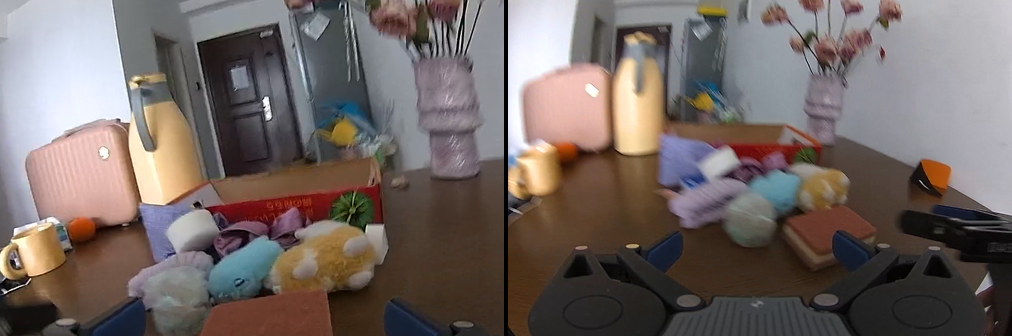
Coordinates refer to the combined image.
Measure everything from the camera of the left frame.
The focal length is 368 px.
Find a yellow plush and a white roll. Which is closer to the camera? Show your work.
Yellow plush: pixel (325, 260), depth ≈ 32.1 cm
White roll: pixel (191, 231), depth ≈ 41.3 cm
Compare the depths: 32.1 < 41.3
Closer to the camera: yellow plush
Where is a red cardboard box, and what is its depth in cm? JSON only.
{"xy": [300, 201], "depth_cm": 46.6}
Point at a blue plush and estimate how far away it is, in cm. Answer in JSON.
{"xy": [243, 270], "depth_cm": 35.1}
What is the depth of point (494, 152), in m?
0.848
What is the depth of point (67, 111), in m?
2.933
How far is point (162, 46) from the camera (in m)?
3.823
